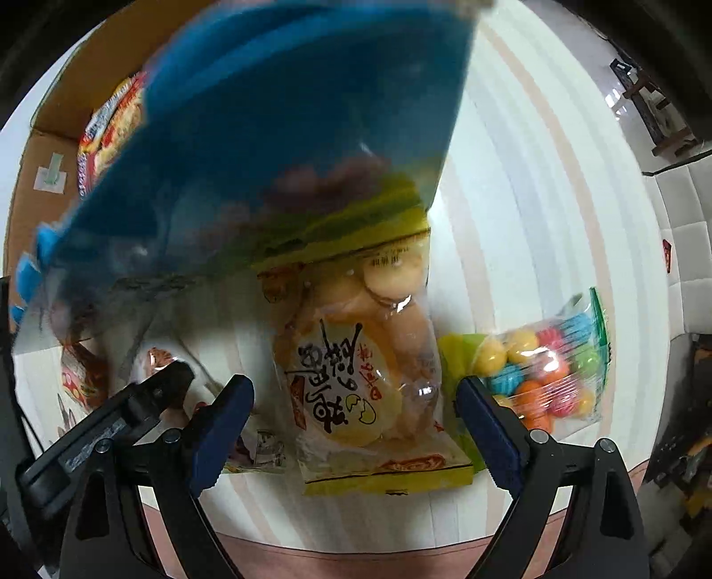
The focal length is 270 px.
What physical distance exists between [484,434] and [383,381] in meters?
0.048

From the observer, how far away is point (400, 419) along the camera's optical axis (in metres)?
0.113

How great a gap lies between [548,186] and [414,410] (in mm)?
137

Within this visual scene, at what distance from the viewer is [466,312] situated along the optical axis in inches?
4.83

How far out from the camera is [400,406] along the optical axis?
112mm

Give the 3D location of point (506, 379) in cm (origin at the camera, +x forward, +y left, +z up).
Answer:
(10.5, -6.6, -3.5)

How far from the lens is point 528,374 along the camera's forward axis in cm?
10.4

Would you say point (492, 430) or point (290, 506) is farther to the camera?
point (290, 506)

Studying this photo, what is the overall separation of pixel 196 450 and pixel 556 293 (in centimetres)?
16.6

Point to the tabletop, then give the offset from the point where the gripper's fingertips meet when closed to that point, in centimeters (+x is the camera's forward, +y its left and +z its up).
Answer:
(534,222), offset (-1.2, -9.0, 7.7)

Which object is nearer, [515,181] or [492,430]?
[492,430]

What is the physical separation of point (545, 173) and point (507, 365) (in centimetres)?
10.7

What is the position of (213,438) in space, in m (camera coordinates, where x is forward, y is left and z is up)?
(0.073, 0.047, -0.045)

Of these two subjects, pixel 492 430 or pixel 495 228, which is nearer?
pixel 492 430

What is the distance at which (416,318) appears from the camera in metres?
0.114

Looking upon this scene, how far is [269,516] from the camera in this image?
0.131 m

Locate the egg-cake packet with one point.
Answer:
(365, 379)

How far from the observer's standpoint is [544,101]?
0.360ft

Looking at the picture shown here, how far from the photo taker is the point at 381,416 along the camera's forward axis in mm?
113
